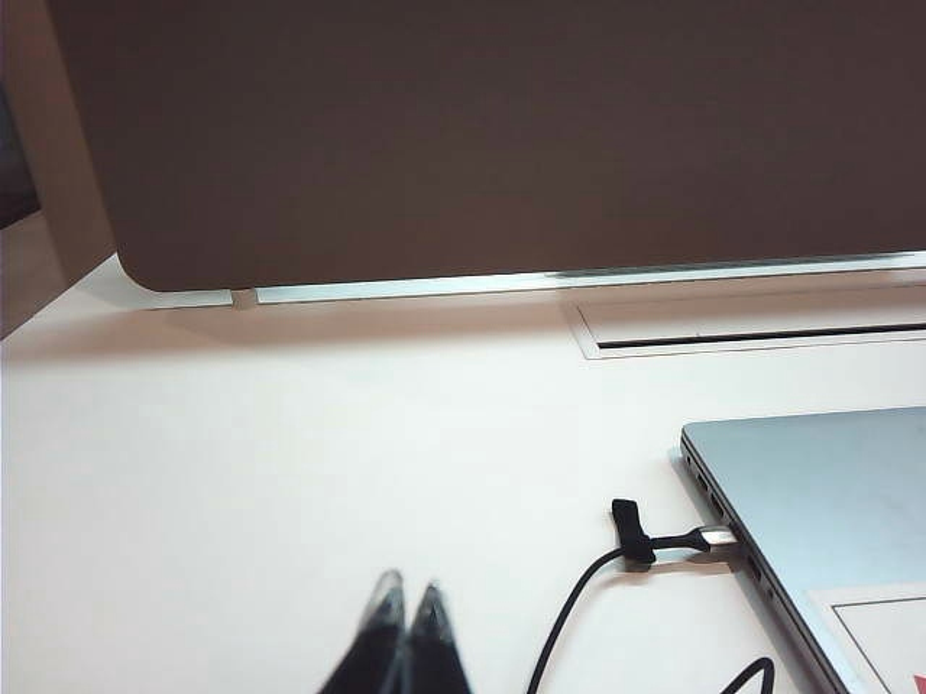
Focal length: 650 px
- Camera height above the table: 23.9 cm.
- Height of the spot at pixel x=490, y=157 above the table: 13.6 cm.
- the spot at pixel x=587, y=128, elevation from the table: 15.6 cm.
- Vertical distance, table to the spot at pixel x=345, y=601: 0.0 cm.
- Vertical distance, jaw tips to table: 16.4 cm.
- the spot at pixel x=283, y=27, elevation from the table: 24.2 cm.
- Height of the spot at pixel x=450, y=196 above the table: 10.3 cm.
